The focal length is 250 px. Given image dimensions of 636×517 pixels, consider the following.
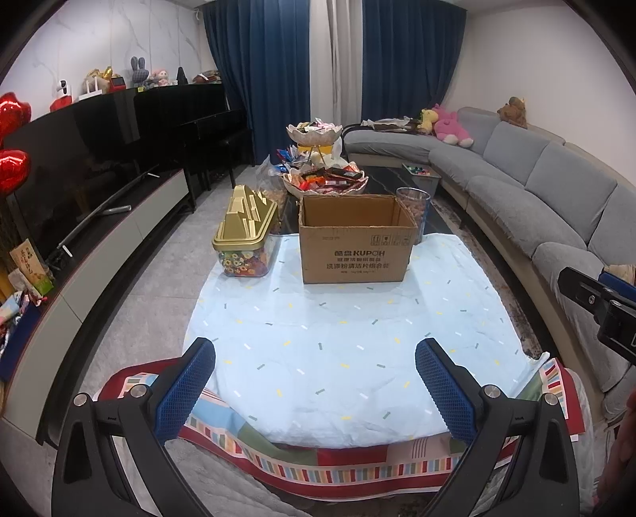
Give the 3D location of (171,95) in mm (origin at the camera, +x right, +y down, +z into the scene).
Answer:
(-1156, -1407, 1331)

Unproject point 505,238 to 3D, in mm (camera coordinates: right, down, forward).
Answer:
(991, -166, 988)

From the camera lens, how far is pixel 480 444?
42 millimetres

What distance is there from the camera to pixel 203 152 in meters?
1.87

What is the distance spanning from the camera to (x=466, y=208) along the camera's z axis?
1391 millimetres

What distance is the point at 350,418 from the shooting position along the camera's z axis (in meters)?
0.33

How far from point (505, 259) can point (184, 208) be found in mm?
2249

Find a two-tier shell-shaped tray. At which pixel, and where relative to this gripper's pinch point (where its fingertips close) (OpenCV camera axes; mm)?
[323, 181], offset (27, -313, 603)

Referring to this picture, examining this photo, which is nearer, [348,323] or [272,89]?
[348,323]

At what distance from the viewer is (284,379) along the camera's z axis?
38.1 cm

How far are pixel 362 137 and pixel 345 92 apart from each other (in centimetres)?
90.3

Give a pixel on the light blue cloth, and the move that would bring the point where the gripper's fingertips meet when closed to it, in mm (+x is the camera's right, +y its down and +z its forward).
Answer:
(349, 350), offset (62, 110, 291)

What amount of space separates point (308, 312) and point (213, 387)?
0.24 meters

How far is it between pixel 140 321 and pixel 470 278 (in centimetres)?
136.5

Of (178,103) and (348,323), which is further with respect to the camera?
(178,103)

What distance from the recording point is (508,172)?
1385mm

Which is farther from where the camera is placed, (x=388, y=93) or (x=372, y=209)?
(x=388, y=93)

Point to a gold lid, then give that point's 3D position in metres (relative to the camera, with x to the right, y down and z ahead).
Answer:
[245,235], at (-0.152, -0.076, 0.513)

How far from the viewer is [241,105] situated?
7.554ft

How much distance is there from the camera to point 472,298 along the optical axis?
494 mm
